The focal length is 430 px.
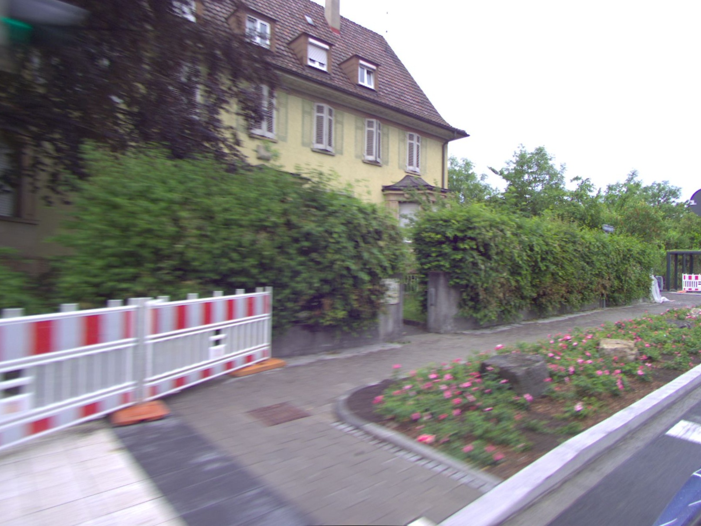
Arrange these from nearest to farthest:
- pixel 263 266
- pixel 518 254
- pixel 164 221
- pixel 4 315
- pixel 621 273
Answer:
pixel 4 315, pixel 164 221, pixel 263 266, pixel 518 254, pixel 621 273

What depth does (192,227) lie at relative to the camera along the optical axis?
5.32 metres

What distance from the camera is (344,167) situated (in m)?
16.5

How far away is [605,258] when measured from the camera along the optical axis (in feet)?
45.1

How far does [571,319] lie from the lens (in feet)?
37.1

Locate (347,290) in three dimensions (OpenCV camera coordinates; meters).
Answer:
(-0.04, 0.43, 6.96)

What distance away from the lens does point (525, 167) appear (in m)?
21.8

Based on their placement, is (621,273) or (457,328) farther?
(621,273)

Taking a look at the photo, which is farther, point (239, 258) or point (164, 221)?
point (239, 258)

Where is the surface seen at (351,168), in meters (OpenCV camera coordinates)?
(0.04, -3.49, 16.75)

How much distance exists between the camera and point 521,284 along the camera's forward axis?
10.5m

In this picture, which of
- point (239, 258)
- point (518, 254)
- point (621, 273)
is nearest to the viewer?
point (239, 258)

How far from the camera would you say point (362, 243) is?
6.95 meters

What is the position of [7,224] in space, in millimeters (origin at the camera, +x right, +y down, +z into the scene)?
(-7389, -795, 9497)

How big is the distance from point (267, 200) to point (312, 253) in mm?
993

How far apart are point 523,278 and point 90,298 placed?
9197 millimetres

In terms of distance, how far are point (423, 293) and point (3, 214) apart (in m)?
9.38

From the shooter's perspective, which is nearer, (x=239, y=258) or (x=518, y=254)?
(x=239, y=258)

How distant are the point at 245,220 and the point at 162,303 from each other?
55.5 inches

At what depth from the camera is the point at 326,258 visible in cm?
656

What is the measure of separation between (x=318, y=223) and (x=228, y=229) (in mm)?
1499

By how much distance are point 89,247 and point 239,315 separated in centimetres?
180

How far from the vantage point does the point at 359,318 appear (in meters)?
7.65
